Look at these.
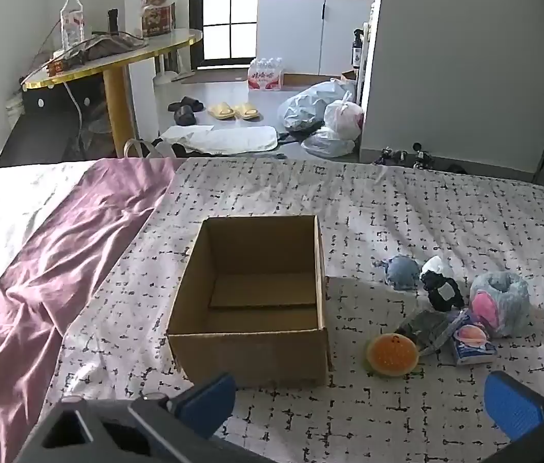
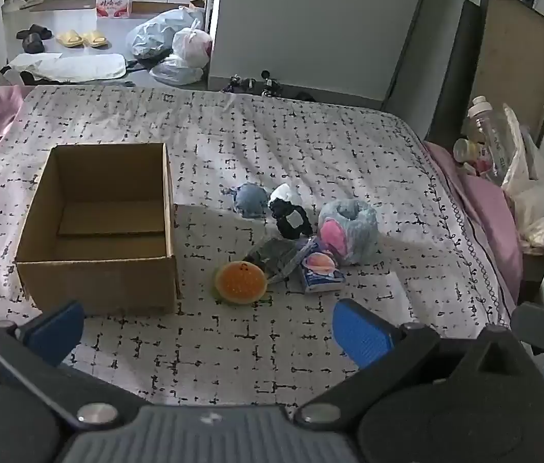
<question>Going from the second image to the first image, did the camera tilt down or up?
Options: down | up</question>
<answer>up</answer>
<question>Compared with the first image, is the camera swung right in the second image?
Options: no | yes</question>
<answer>yes</answer>
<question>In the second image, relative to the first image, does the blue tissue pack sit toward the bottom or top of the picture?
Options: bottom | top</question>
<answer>top</answer>
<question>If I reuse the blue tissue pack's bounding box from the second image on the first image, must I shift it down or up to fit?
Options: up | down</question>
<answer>down</answer>
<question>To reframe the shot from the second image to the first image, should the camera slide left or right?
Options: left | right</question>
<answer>left</answer>
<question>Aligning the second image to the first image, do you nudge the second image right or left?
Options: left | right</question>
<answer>right</answer>
